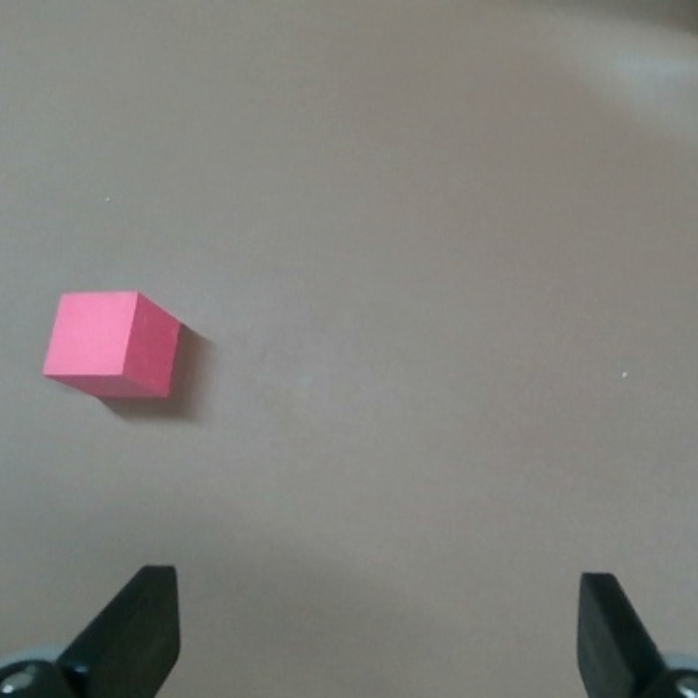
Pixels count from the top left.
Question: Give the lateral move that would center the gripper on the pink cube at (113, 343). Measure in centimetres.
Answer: Left by 19.3 cm

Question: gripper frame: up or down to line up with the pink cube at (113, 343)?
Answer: Up

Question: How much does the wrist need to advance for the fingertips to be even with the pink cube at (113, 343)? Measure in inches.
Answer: Approx. 11.2 in

